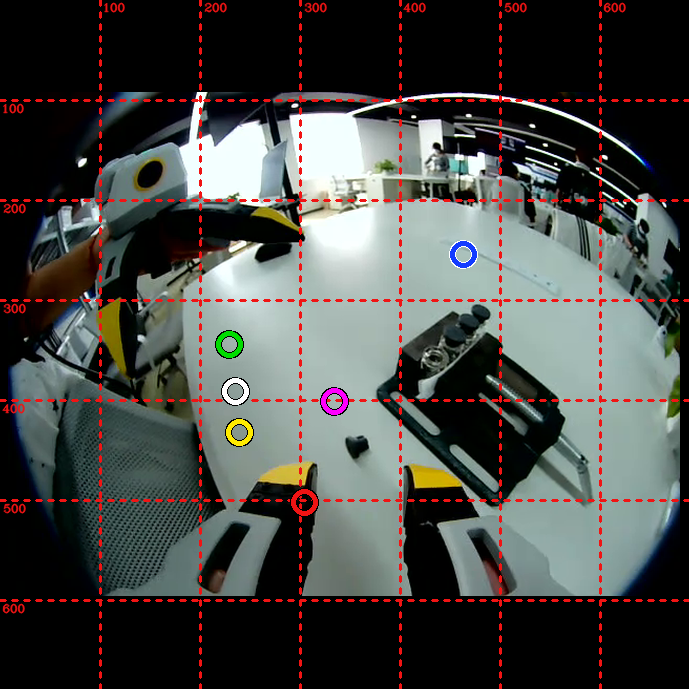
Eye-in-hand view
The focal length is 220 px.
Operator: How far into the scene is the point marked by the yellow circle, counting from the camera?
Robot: 19.2 centimeters
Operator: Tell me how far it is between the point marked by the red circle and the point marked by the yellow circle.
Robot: 15.2 centimeters
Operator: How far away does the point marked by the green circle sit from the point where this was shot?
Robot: 28.1 centimeters
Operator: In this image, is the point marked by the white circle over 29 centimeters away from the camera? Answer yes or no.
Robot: No
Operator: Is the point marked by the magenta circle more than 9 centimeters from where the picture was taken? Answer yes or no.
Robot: Yes
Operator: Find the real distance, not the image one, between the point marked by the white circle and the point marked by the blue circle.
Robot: 47.5 centimeters
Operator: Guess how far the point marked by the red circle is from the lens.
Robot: 7.4 centimeters
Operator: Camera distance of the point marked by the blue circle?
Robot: 39.1 centimeters
